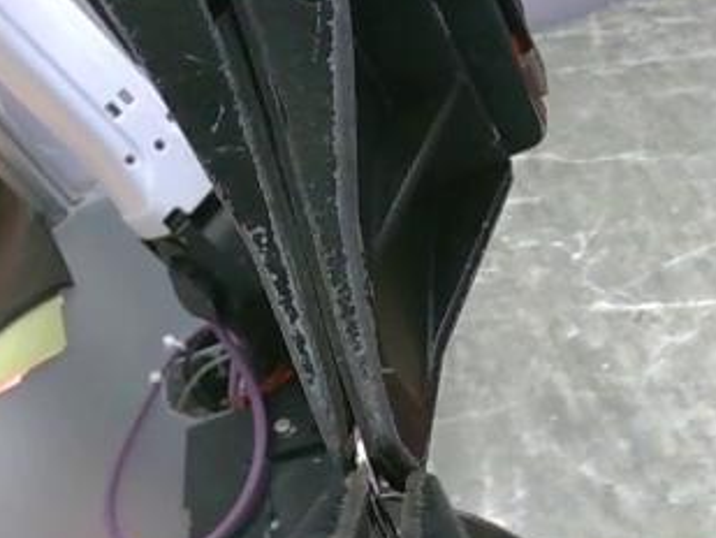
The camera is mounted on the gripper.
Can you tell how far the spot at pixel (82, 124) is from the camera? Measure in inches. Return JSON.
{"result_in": 19.8}
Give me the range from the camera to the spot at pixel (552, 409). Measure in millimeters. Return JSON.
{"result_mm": 524}
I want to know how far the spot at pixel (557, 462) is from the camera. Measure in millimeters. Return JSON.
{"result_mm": 499}
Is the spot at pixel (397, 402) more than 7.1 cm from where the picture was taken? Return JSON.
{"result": true}
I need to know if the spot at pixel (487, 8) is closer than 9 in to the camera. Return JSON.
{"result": true}
